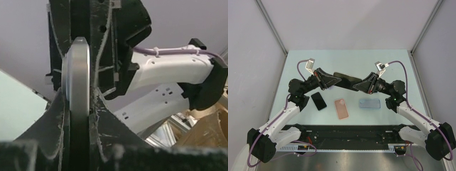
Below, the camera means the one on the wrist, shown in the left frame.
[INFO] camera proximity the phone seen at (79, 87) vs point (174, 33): The phone seen at (79, 87).
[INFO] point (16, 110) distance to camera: 70.3 centimetres.
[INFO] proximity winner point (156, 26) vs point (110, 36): Point (110, 36).
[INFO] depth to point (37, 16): 77.3 centimetres.
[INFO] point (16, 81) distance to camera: 79.2 centimetres.
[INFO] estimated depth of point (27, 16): 76.9 centimetres.
